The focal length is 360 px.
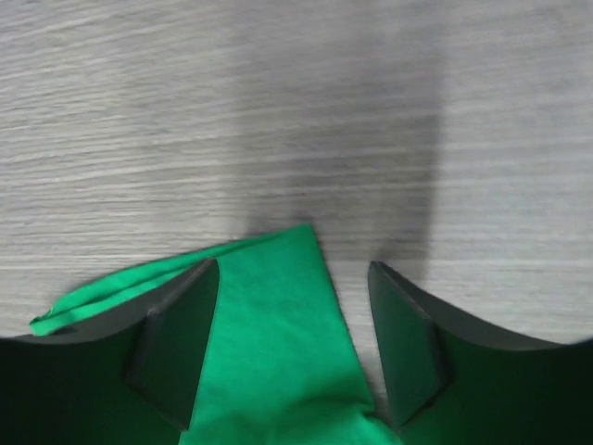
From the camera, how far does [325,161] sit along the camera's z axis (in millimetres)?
146

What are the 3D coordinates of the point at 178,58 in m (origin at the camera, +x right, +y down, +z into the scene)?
(-0.049, -0.066, 0.147)

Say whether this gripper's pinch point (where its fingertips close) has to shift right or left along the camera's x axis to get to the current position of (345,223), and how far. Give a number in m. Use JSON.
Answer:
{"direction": "right", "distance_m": 0.023}

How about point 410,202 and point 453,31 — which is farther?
point 410,202

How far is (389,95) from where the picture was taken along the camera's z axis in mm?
132

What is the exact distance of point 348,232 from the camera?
0.153 meters

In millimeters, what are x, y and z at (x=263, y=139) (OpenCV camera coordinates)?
(-14, -34, 149)

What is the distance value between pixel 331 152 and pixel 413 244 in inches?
1.98

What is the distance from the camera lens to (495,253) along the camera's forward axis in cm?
14.1

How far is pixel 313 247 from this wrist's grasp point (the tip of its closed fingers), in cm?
1.4

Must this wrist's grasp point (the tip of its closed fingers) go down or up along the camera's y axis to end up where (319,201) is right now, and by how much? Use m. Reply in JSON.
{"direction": "up", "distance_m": 0.026}

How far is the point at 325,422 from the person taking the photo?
0.596 ft

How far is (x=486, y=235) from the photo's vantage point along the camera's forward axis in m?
0.140

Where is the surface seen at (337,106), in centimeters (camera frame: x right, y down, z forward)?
(1.5, -4.4, 13.8)

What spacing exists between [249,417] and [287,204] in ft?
0.405

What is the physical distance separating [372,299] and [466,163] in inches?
2.45

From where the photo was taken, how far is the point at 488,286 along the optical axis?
0.479ft

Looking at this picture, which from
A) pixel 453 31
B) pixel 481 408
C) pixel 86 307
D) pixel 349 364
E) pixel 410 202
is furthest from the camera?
pixel 86 307

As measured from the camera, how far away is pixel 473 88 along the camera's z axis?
0.410 ft

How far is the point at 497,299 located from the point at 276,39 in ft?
0.442

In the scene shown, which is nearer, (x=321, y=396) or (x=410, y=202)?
(x=410, y=202)

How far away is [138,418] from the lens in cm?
7.8

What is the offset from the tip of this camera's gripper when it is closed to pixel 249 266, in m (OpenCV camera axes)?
(-0.019, 0.002, 0.017)

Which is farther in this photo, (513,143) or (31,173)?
(31,173)

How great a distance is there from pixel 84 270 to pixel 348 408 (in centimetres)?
15.7

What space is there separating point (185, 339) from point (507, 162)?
0.124m

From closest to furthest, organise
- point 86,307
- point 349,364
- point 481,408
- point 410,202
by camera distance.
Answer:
point 481,408
point 410,202
point 349,364
point 86,307
